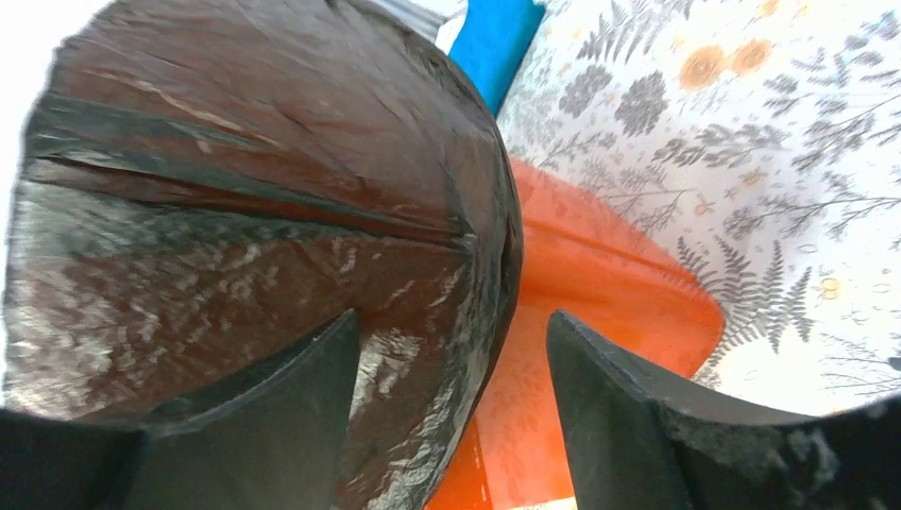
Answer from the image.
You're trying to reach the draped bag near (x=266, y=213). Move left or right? I'm going with left.
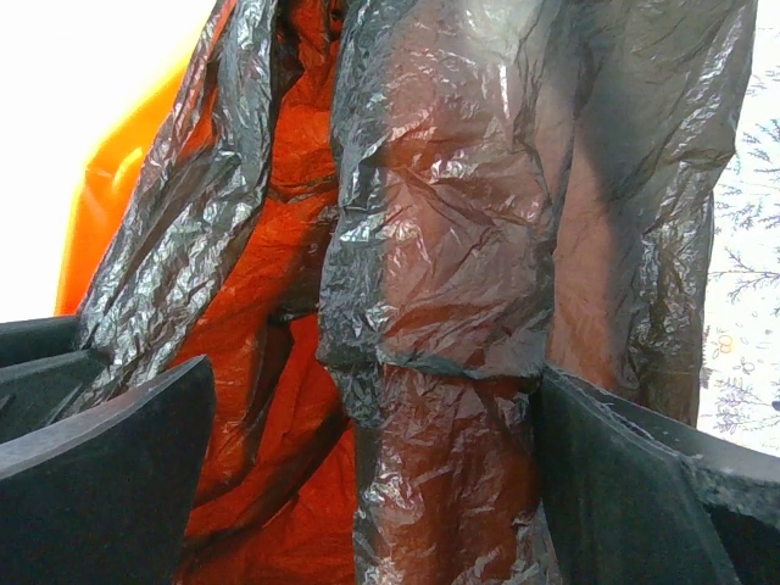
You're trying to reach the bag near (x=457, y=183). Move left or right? I'm going with right.
